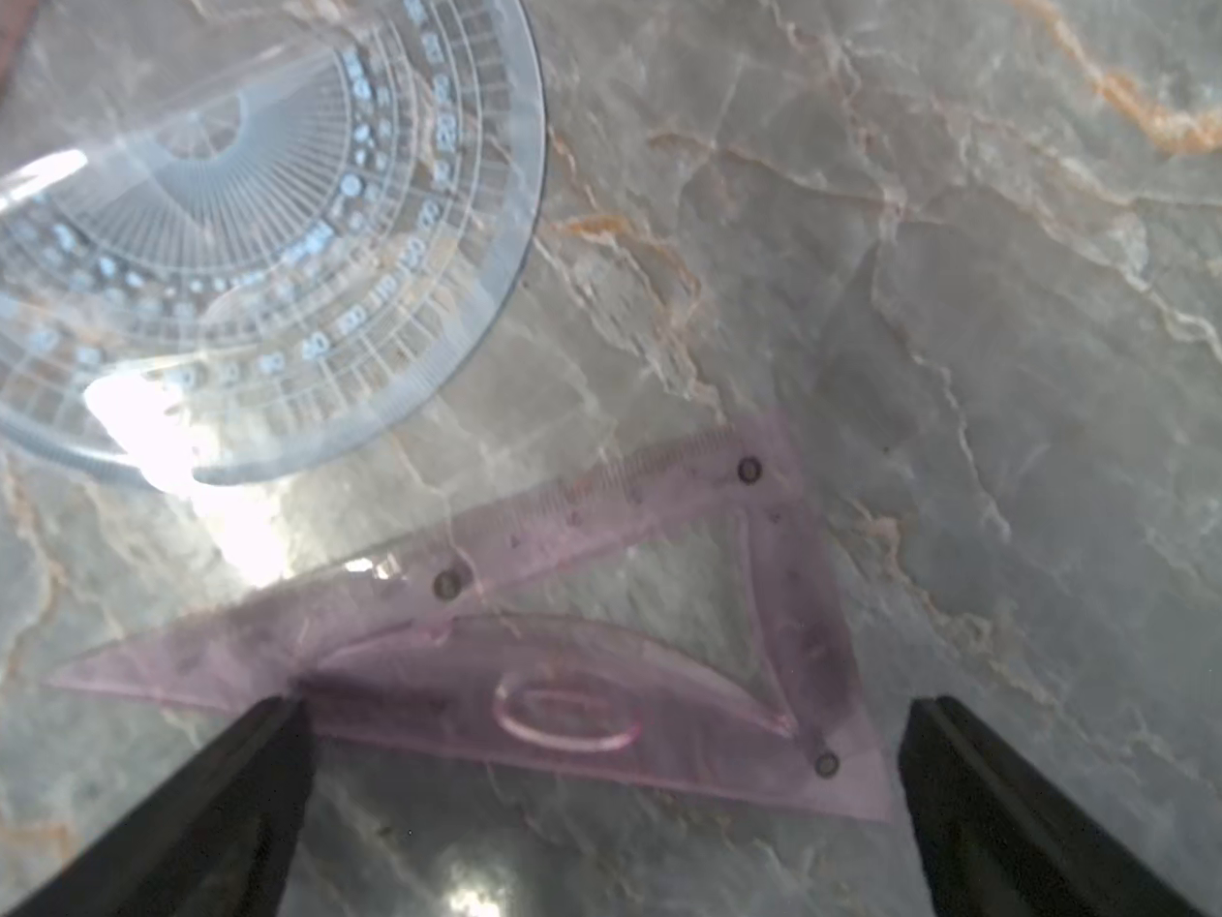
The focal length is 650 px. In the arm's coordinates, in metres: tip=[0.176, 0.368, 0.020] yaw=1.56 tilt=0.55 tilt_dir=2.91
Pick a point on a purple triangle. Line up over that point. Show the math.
Purple triangle: pixel (573, 609)
Going straight down, the gripper lands at: (595, 711)
Error right in the picture ≈ -0.004 m
Error up in the picture ≈ 0.015 m
Picture right, in the arm's axes = (cos(yaw), sin(yaw)) = (cos(1.56), sin(1.56)) = (0.011, 1.000)
Picture up, in the arm's axes = (-sin(yaw), cos(yaw)) = (-1.000, 0.011)
Move = error right × picture right + error up × picture up = -0.004 × (0.011, 1.000) + 0.015 × (-1.000, 0.011) = (-0.015, -0.004) m
Target = tip + move = (0.176, 0.368) + (-0.015, -0.004) = (0.161, 0.364) m
Distance to move = √((-0.015)² + (-0.004)²) = 0.016 m
Lined up before the move (within 0.02 m)? 0.016 < 0.02, so yes
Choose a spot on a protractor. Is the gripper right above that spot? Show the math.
Protractor: pixel (210, 236)
Going straight down, the gripper lands at: (595, 711)
Error right in the picture ≈ -0.061 m
Error up in the picture ≈ 0.069 m
Picture right, in the arm's axes = (cos(yaw), sin(yaw)) = (cos(1.56), sin(1.56)) = (0.011, 1.000)
Picture up, in the arm's axes = (-sin(yaw), cos(yaw)) = (-1.000, 0.011)
Move = error right × picture right + error up × picture up = -0.061 × (0.011, 1.000) + 0.069 × (-1.000, 0.011) = (-0.070, -0.060) m
Target = tip + move = (0.176, 0.368) + (-0.070, -0.060) = (0.106, 0.308) m
Distance to move = √((-0.070)² + (-0.060)²) = 0.092 m
Lined up (within 0.02 m)? 0.092 ≥ 0.02, so no
